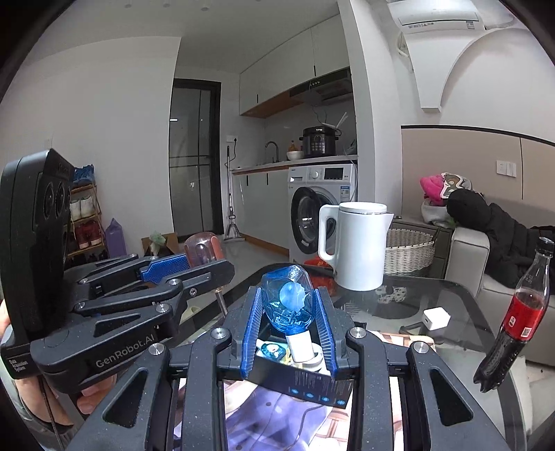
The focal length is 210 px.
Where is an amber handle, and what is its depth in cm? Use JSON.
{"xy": [201, 248], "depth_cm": 15.0}
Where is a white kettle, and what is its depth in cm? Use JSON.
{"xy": [357, 246], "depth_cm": 52.5}
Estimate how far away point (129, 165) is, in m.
1.333
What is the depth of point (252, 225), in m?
2.485
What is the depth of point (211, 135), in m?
2.341
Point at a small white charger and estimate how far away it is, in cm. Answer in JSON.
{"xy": [435, 316], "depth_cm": 35.1}
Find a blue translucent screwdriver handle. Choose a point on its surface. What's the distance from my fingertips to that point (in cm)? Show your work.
Where the fingertips would meet: pixel (289, 299), depth ≈ 12.9 cm
Blue translucent screwdriver handle: pixel (288, 299), depth ≈ 11.2 cm
Forward = object depth − fingertip depth = 11.2 − 12.9 = -1.7 cm
Right of the fingertips ≈ 0.0 cm
Down from the fingertips ≈ -0.4 cm
Total distance = √(forward² + right² + down²) = √((-1.7)² + 0.0² + (-0.4)²) = 1.7 cm
